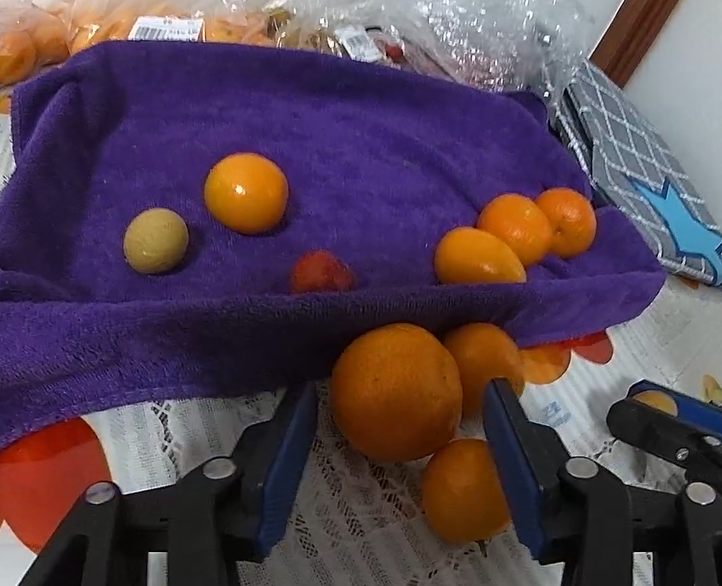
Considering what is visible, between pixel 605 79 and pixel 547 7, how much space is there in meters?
0.191

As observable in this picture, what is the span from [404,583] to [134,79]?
278 mm

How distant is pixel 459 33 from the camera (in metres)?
0.330

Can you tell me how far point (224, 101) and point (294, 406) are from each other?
20.5 centimetres

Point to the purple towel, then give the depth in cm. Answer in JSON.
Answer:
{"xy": [285, 150], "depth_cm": 21.8}

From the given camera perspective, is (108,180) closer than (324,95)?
Yes

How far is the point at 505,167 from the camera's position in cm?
29.4

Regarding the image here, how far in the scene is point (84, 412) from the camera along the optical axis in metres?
0.106

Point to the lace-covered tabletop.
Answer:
[353, 565]

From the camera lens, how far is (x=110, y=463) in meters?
0.102

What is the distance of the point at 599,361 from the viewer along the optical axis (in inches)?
7.66

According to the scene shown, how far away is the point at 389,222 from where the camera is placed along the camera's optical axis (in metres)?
0.204

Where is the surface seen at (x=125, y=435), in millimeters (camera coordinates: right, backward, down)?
(-73, -110, 44)

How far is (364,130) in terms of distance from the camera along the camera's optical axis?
25.6cm

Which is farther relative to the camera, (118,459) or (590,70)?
(590,70)

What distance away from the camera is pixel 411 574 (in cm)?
10.8

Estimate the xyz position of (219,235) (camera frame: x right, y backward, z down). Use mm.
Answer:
(-58, -165, -23)

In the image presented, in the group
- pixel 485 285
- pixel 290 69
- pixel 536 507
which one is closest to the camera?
pixel 536 507

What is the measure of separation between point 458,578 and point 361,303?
0.094m
